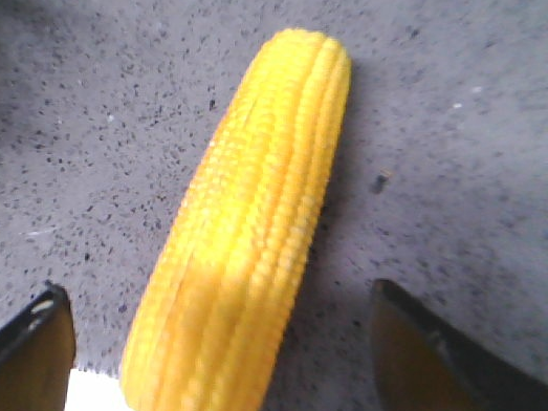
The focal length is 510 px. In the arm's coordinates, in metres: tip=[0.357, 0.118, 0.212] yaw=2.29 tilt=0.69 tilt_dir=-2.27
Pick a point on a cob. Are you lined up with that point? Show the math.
Cob: pixel (244, 243)
Spot straight below the gripper: (239, 327)
Offset right in the picture ~ 0.003 m
Offset up in the picture ~ 0.026 m
Picture right, in the arm's axes = (cos(yaw), sin(yaw)) = (cos(2.29), sin(2.29)) = (-0.659, 0.752)
Picture up, in the arm's axes = (-sin(yaw), cos(yaw)) = (-0.752, -0.659)
Move = offset right * picture right + offset up * picture up = 0.003 * (-0.659, 0.752) + 0.026 * (-0.752, -0.659) = (-0.022, -0.015) m
Goal = tip + move = (0.357, 0.118) + (-0.022, -0.015) = (0.335, 0.103) m
Distance to move = sqrt((-0.022)**2 + (-0.015)**2) = 0.027 m
Lined up (within 0.02 m)? 0.027 >= 0.02, so no
